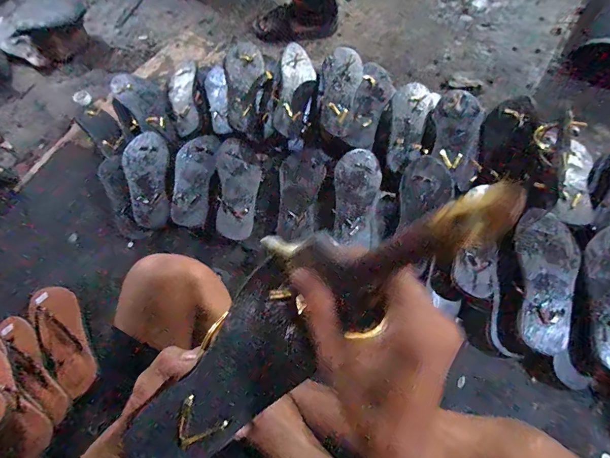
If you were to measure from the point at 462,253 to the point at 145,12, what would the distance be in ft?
4.087

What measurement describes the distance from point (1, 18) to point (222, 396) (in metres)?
1.584

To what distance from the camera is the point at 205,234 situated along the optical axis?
0.692 m

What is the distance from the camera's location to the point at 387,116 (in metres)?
0.765

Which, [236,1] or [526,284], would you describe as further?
[236,1]

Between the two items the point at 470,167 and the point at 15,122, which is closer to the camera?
the point at 470,167

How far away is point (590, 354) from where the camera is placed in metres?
0.520

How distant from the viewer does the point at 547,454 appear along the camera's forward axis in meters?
0.346

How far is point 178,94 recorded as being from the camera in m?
0.855

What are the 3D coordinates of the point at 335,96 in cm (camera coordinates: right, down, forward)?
(6.5, -28.5, 74.6)

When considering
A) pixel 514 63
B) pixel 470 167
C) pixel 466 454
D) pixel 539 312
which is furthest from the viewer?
pixel 514 63

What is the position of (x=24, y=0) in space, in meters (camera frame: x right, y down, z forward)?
(-0.990, -0.806, 1.223)

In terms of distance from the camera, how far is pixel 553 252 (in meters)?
0.580

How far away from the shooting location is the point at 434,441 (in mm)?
410

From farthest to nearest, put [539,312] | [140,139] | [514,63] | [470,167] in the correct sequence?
[514,63], [140,139], [470,167], [539,312]

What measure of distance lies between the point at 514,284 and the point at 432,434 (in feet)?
0.971

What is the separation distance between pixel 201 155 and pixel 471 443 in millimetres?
694

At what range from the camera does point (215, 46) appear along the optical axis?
3.462 feet

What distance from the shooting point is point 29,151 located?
933 mm

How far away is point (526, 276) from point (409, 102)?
1.420 ft

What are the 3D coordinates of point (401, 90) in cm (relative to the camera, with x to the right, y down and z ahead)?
(22.0, -31.8, 79.3)

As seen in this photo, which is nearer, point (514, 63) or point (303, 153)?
point (303, 153)

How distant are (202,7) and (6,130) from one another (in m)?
0.704
